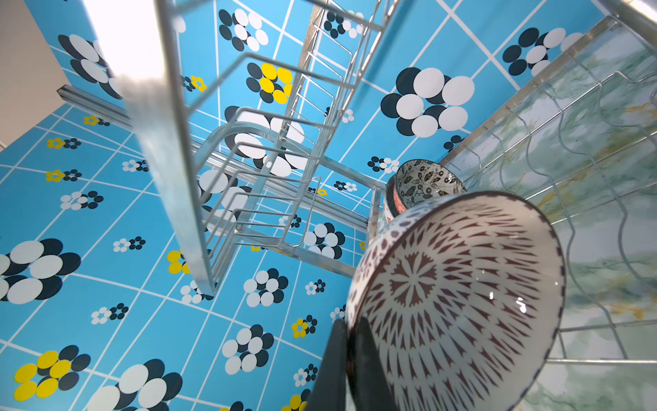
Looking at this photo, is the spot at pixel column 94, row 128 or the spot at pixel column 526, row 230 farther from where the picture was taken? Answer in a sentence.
The spot at pixel column 94, row 128 is further away.
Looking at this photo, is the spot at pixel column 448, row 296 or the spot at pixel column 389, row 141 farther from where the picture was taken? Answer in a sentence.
The spot at pixel column 389, row 141 is further away.
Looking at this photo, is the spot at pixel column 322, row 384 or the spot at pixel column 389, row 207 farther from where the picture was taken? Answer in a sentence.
The spot at pixel column 389, row 207 is further away.
